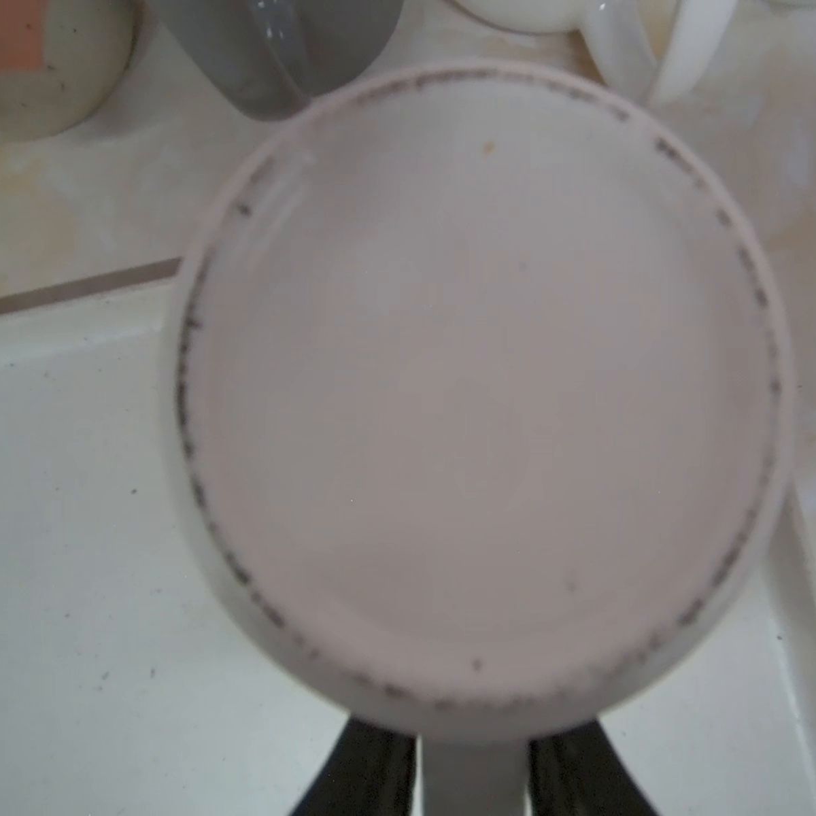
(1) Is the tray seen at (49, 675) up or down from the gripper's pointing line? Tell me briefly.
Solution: It's down in the gripper's frame.
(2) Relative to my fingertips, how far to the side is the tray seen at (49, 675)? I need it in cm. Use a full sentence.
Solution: I need to move sideways to line up with the tray seen at (49, 675), and the move is 11.4 centimeters left.
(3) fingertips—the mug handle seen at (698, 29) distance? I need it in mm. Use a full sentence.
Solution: Distance from the claw tips to the mug handle seen at (698, 29) is estimated at 136 millimeters.
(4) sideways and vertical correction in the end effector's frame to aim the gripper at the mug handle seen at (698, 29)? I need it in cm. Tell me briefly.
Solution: Move 5.3 centimeters right and 10.9 centimeters up.
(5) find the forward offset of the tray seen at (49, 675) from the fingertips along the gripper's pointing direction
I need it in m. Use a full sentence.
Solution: Moving straight along its axis, the tool tip reaches the level of the tray seen at (49, 675) after 0.018 meters.
